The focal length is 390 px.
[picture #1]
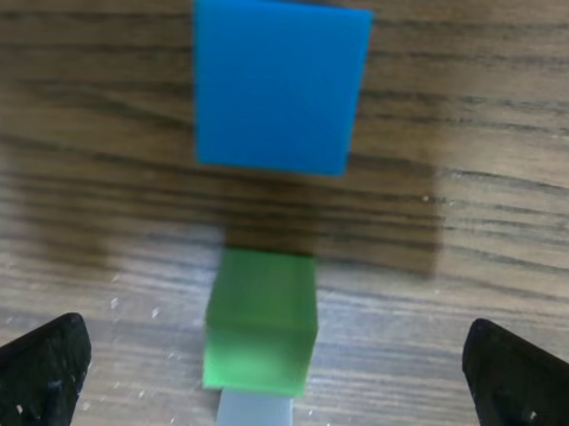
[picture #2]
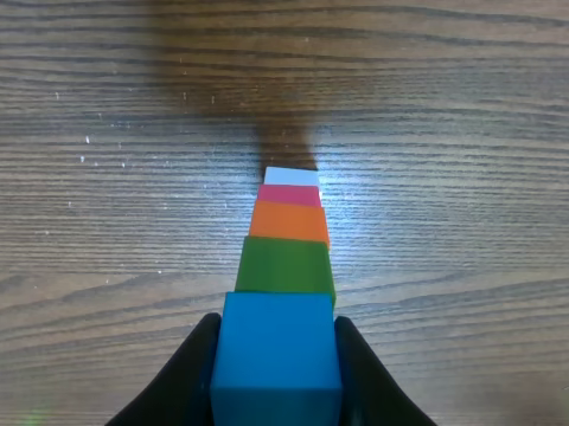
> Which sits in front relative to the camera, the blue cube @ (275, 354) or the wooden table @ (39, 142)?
the blue cube
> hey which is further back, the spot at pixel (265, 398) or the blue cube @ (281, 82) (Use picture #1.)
the spot at pixel (265, 398)
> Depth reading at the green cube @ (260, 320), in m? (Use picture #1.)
0.087 m
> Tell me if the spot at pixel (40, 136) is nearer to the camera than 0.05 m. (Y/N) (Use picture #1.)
N
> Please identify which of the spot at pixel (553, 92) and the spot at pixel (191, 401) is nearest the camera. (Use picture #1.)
the spot at pixel (553, 92)
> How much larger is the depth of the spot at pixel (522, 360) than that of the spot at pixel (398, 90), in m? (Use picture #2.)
0.069 m
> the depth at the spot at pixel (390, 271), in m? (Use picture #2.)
0.217 m
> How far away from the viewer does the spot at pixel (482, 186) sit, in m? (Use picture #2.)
0.195 m
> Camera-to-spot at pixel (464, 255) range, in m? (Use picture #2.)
0.212 m
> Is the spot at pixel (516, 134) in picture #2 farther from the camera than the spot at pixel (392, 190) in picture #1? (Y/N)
Y
